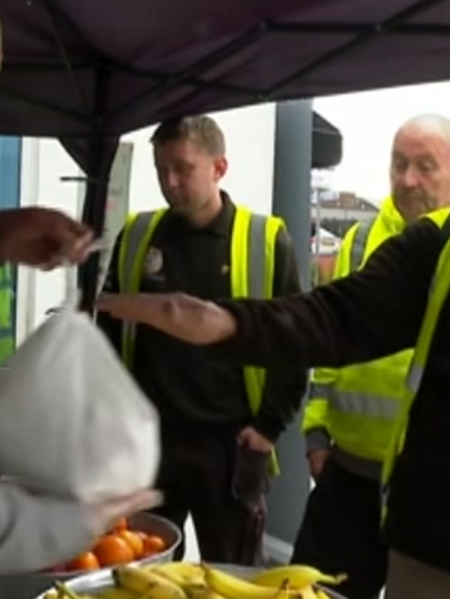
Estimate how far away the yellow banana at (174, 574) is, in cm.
168.3
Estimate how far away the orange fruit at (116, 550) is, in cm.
181.2
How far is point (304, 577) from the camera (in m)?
1.687
